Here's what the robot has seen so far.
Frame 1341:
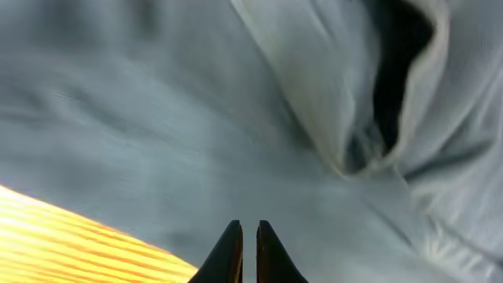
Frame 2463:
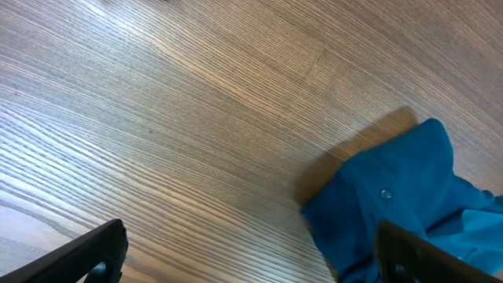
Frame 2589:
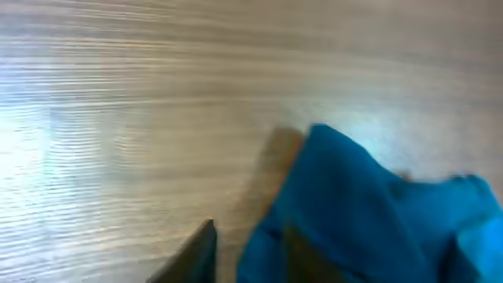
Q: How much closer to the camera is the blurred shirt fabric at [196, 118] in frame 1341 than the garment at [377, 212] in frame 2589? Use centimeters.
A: 6.2
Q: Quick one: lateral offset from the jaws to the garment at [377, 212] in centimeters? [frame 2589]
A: right 10.2
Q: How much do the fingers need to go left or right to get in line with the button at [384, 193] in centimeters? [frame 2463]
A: right 15.7
